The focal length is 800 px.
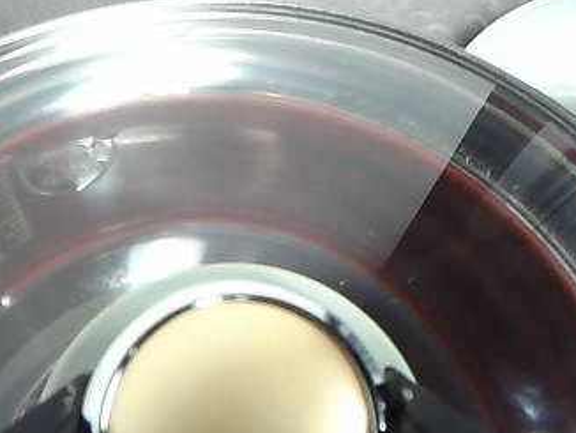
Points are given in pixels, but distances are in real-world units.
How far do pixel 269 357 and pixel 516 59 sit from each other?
12.48 inches

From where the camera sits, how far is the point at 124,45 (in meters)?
0.213

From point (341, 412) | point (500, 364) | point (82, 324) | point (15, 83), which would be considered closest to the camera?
point (341, 412)

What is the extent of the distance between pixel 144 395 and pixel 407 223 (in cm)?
13.6

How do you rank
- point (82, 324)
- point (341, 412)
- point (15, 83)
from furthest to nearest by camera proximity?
point (82, 324) → point (15, 83) → point (341, 412)

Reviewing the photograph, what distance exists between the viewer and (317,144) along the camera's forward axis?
0.228 metres

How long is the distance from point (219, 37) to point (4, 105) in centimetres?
6.0

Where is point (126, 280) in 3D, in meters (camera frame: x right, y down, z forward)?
(-0.050, 0.020, 0.245)

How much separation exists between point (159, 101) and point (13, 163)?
0.043 m

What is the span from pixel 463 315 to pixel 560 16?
0.225 meters

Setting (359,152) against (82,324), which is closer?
(359,152)

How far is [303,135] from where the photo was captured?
0.743 ft

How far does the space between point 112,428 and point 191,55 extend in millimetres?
131

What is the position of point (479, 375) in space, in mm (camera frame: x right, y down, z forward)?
(54, 45, 229)

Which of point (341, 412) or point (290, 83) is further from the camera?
point (290, 83)

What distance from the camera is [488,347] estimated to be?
228mm

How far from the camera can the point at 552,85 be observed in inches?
15.40

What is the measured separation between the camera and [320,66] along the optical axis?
0.219 m

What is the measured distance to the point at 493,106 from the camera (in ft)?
0.706

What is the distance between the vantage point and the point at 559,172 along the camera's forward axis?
211 mm

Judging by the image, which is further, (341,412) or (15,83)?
(15,83)

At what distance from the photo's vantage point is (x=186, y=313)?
113 mm

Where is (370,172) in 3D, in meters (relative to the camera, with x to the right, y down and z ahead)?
(0.023, -0.012, 0.229)
